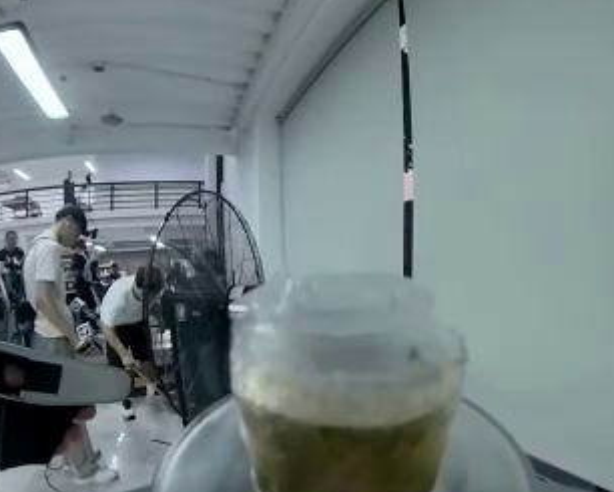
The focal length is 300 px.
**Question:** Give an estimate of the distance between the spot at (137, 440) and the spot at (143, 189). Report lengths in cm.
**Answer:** Around 547.5 cm, point to point.

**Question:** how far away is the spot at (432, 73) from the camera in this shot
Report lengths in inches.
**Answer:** Around 42.6 in.

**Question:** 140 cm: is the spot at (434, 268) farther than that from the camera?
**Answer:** No.

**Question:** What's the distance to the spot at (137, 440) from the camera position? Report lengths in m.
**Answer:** Roughly 1.735 m.

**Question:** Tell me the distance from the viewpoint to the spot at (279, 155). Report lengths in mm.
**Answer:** Looks like 2804 mm.

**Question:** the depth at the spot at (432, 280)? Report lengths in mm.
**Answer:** 1034 mm from the camera.

